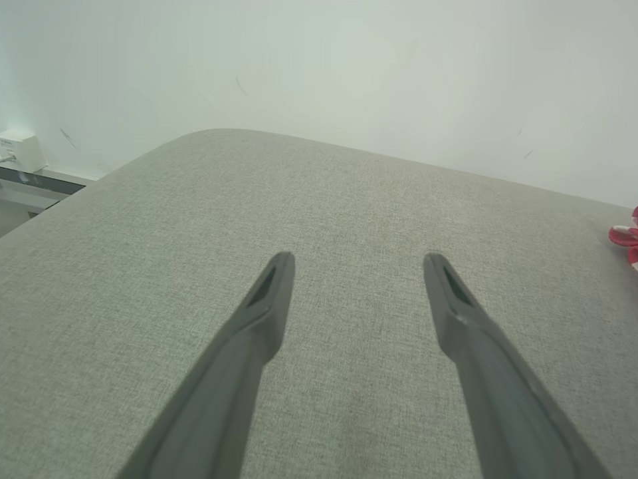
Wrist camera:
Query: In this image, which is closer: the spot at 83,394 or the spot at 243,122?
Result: The spot at 83,394.
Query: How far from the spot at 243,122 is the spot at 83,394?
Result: About 59.6 centimeters.
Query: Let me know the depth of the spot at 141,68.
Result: About 66.5 centimeters.
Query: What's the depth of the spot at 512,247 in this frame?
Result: About 28.3 centimeters.
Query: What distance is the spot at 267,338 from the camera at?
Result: About 8.4 centimeters.
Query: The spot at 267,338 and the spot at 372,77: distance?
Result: About 59.4 centimeters.
